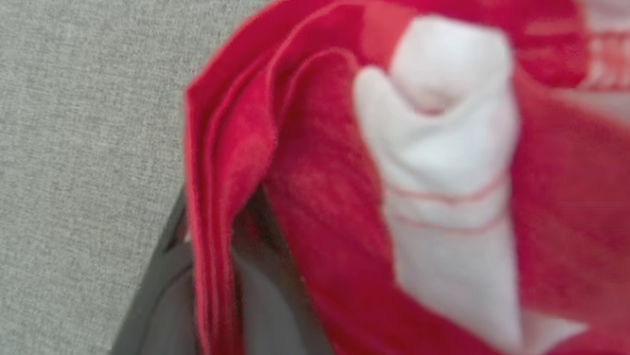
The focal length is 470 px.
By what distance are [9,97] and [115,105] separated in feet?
0.151

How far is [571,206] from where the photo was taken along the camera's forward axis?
12.5 cm

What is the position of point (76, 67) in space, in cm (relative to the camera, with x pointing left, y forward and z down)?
(8.3, 15.1, -3.9)

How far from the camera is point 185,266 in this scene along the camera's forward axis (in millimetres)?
75

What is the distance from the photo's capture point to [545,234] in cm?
13.1

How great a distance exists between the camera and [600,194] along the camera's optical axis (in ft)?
0.397

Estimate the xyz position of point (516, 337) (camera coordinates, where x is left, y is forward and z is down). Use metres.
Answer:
(-0.044, 0.122, 0.036)

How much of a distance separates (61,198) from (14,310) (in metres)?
0.044

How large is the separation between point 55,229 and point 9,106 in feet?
0.166

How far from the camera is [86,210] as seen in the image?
14.7 cm

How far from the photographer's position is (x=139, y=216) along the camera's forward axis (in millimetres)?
146

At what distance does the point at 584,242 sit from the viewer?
0.128 meters

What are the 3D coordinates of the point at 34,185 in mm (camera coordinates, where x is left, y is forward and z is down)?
(98, 150, 4)

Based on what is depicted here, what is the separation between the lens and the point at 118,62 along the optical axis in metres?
0.149

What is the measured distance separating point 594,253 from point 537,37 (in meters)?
0.054

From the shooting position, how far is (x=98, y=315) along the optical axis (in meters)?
0.146
